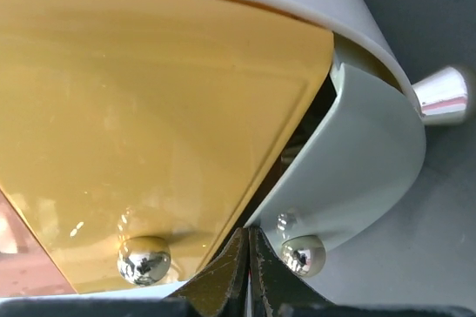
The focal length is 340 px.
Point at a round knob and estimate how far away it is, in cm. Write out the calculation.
Location: (143, 258)
Opposite edges: (117, 261), (170, 261)
Size in the image = 170 - 117 = 53 px
Physical size: about 2.2 cm
Depth = focal length * physical size / size in the image = 340 * 2.2 / 53 = 14.1 cm
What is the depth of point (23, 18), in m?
0.06
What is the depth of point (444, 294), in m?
0.17
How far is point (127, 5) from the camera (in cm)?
6.6
